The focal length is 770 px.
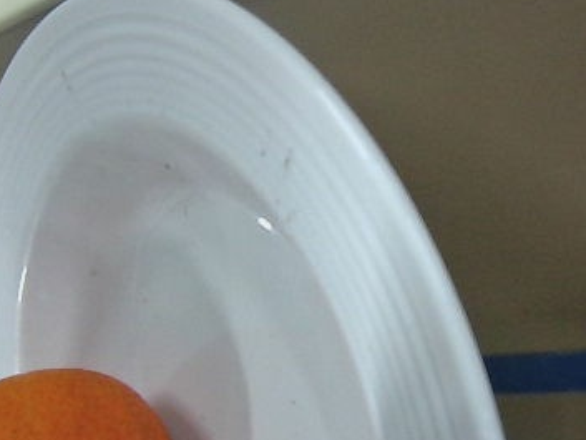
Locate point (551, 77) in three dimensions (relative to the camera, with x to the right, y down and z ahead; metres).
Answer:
(0.054, -0.030, 0.160)

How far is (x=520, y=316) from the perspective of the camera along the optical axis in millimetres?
173

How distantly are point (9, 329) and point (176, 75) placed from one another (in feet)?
0.40

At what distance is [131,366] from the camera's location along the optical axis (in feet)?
0.75

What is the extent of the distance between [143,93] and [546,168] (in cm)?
9.0

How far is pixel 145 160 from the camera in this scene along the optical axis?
192 mm

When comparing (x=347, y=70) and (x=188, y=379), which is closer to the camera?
(x=347, y=70)

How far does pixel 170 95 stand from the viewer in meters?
0.17

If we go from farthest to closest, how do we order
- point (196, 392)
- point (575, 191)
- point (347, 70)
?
point (196, 392), point (347, 70), point (575, 191)

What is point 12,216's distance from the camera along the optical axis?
0.764ft

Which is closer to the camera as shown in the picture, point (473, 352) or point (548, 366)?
point (473, 352)

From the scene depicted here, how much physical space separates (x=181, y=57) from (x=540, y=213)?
0.08 meters

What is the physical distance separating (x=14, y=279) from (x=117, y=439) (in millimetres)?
69

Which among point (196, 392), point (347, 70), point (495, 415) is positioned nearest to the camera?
point (495, 415)

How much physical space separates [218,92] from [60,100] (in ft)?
0.21

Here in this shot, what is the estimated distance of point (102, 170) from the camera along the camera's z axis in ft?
0.67

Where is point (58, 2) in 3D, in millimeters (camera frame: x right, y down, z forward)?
(-69, -65, 236)

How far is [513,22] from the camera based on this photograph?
16.3 centimetres

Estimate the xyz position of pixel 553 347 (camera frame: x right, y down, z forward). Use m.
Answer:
(0.059, 0.029, 0.170)

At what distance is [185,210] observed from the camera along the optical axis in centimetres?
19.5

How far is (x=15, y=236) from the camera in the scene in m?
0.23

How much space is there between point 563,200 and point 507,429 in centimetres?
5.7
